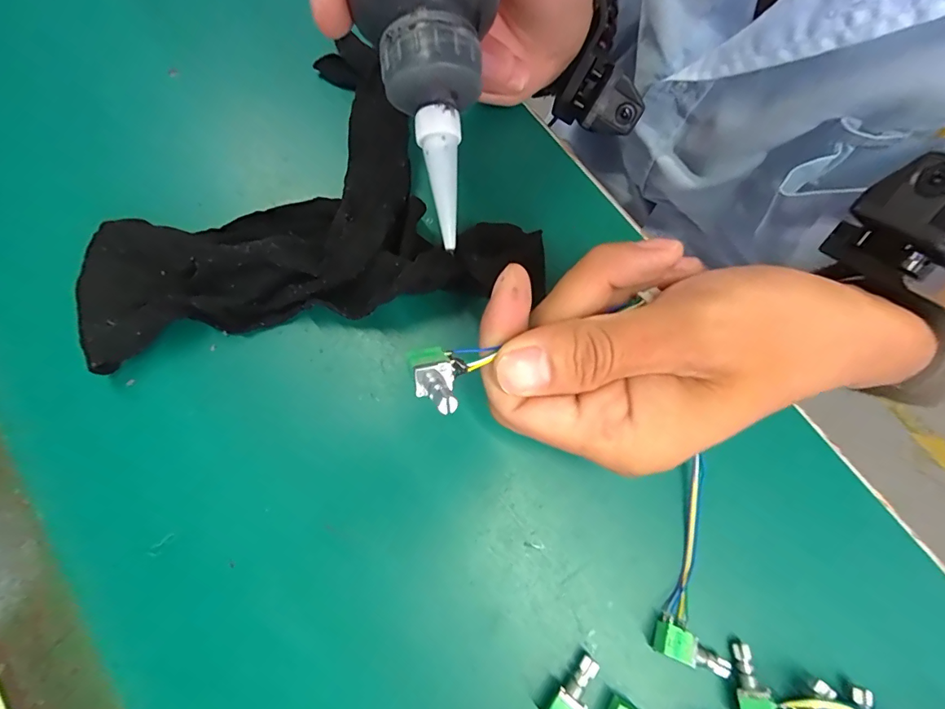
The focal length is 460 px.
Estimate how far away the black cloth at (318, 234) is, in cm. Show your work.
Opposite edges: (78, 314), (540, 234)
True span ≈ 22.9 cm
Span in pixels = √((540 − 78)² + (314 − 234)²) = 469 px
Distance from the camera = focal length × true span ÷ span in pixels = 460 × 22.9 ÷ 469 = 22.5 cm
